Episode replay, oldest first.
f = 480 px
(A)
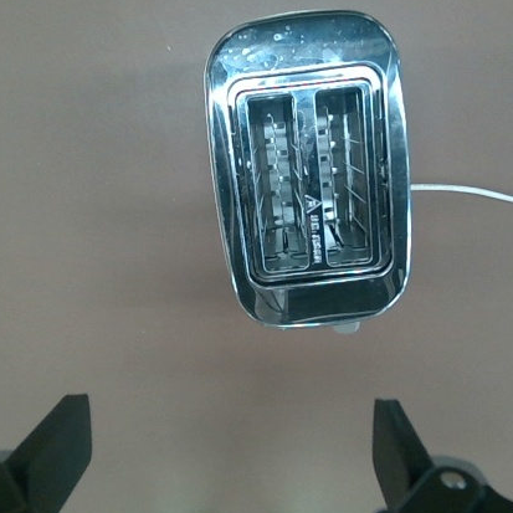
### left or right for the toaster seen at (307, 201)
right

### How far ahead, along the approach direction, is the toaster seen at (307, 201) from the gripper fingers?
0.227 m

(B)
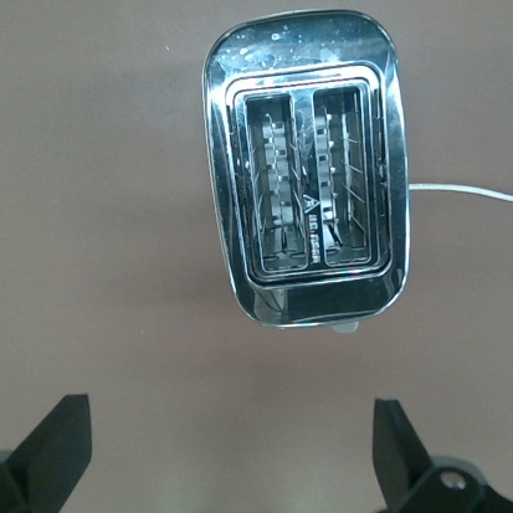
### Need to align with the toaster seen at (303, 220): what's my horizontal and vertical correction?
right: 0.042 m; up: 0.044 m

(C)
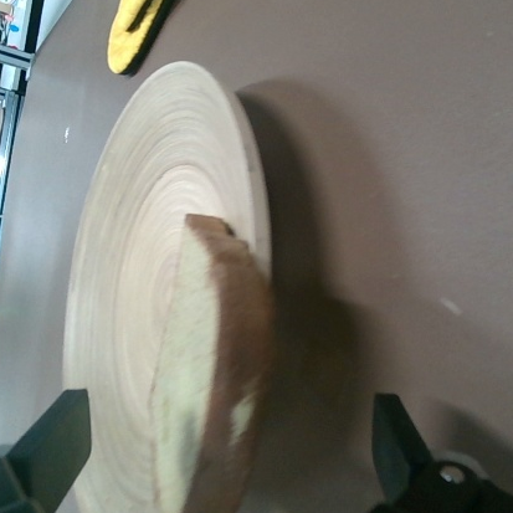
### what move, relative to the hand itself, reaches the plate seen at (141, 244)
left: 0.083 m; up: 0.028 m; forward: 0.207 m

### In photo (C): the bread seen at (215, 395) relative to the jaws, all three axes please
left: 0.005 m; up: 0.014 m; back: 0.018 m

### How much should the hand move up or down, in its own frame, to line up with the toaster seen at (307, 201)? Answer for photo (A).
up: 0.060 m

